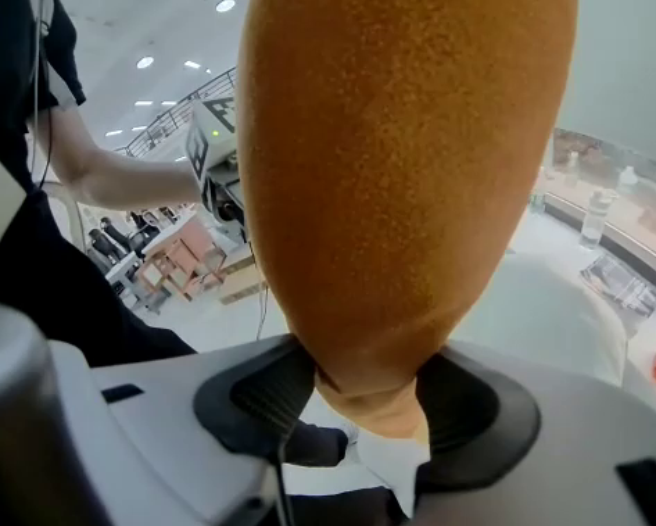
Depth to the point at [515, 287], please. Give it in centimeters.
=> Roughly 45.7cm.
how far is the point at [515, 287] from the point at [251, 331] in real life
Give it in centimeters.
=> Roughly 163.4cm.
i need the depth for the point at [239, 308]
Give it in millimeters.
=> Roughly 1837mm.
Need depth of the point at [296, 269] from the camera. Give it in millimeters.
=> Roughly 70mm.
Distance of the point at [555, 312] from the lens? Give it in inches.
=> Roughly 13.2in.
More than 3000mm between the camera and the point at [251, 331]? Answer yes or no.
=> No.
